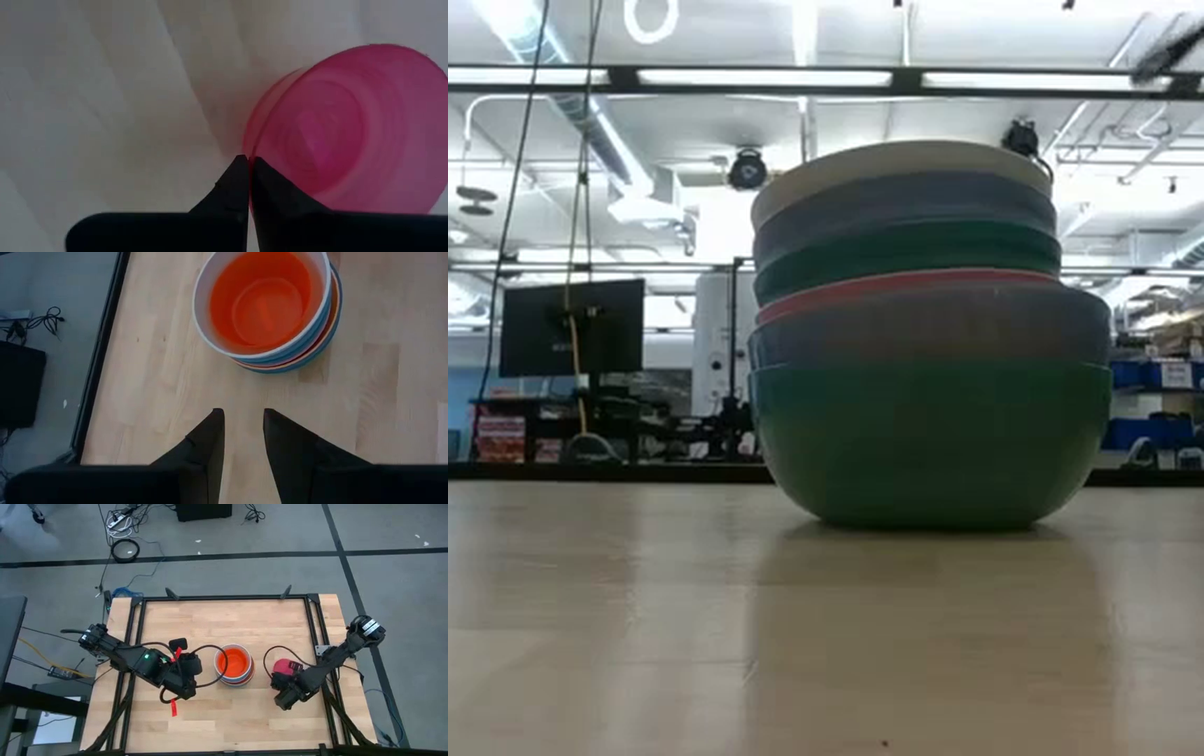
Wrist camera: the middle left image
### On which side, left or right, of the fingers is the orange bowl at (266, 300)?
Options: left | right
right

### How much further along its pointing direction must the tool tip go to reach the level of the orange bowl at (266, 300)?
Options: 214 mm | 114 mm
214 mm

